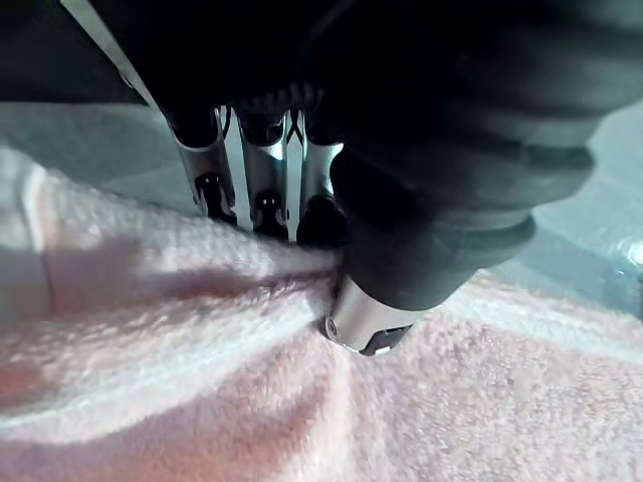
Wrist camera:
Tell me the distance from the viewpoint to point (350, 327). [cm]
Roughly 9.1 cm.
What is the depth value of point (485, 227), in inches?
Roughly 2.3 in from the viewpoint.
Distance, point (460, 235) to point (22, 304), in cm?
Looks like 14.9 cm.
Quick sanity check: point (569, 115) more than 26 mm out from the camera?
Yes.
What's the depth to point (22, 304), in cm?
It's roughly 10.9 cm from the lens.
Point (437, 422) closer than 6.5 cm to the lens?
No.
